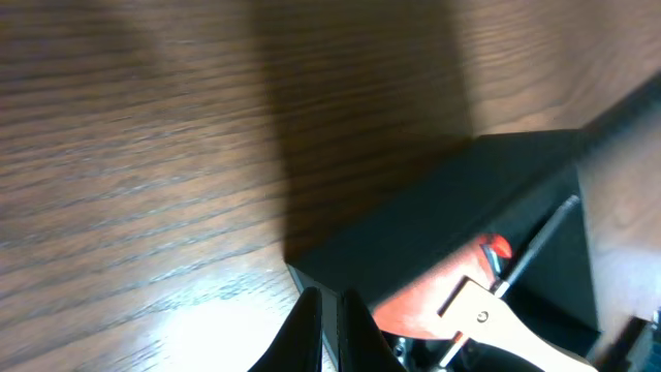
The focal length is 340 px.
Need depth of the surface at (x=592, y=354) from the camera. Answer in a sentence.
From the lens, the surface at (x=592, y=354) is about 28.0 cm away.
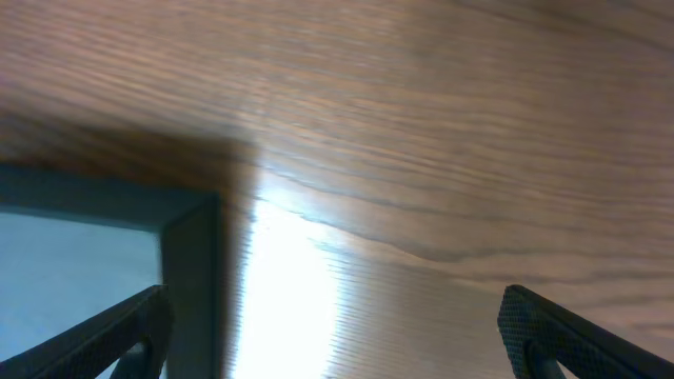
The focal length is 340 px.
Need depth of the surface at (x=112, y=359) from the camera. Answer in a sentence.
From the lens, the surface at (x=112, y=359) is about 7.1 cm away.
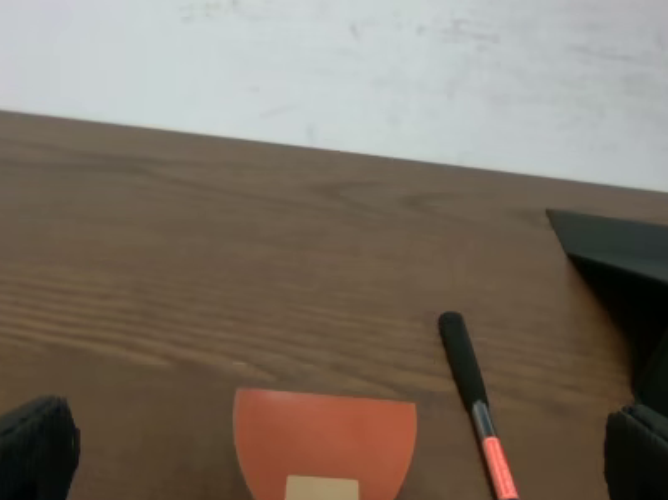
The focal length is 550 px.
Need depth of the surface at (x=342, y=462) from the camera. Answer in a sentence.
From the lens, the surface at (x=342, y=462) is about 26.6 cm away.
